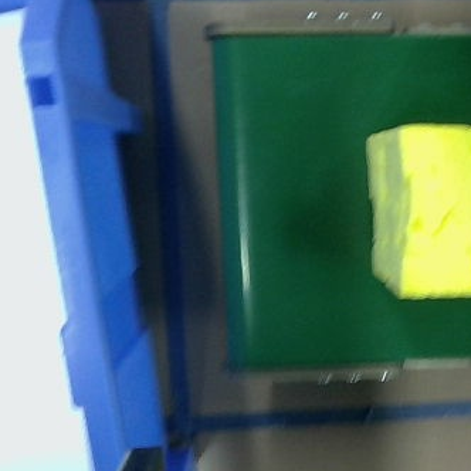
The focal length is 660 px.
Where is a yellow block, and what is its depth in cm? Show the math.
Position in the image: (464, 210)
Edges: (460, 125), (464, 297)
Span in pixels = sqrt((464 - 460)**2 + (297 - 125)**2) = 172 px
Real span ~ 6.7 cm
Depth = focal length * real span / span in pixels = 660 * 6.7 / 172 = 25.7 cm
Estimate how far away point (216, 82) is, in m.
0.287
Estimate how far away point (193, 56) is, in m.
0.347
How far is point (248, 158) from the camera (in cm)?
28.8
